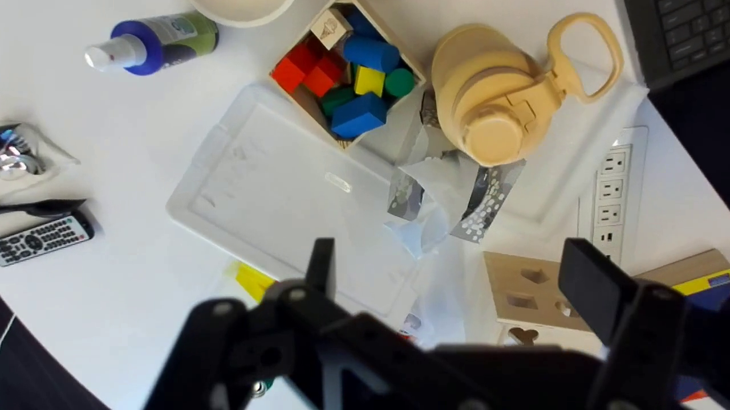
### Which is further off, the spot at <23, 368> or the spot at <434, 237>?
spot at <23, 368>

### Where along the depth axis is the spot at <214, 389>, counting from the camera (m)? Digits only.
0.082

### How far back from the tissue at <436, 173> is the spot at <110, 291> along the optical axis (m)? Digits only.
0.358

